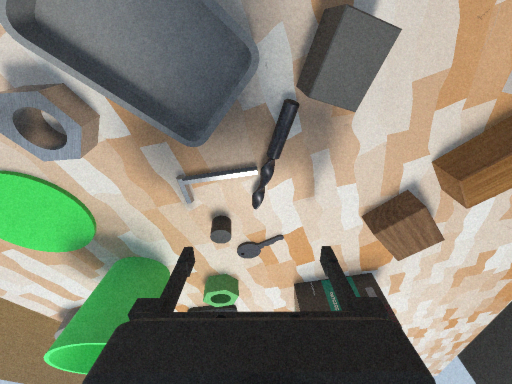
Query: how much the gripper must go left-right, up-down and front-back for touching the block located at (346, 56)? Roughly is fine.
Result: 42 mm to the right, 127 mm up and 13 mm back.
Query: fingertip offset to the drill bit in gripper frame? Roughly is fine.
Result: 13 mm to the right, 78 mm up and 17 mm forward.
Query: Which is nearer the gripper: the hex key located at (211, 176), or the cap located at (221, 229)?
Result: The cap.
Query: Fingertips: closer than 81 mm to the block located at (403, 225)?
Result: No.
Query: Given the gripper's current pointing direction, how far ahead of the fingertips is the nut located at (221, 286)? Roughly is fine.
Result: Roughly 52 mm.
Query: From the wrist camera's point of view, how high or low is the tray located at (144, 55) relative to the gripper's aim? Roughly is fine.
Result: 130 mm up.
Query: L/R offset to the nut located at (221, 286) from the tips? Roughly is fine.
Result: 41 mm to the left.
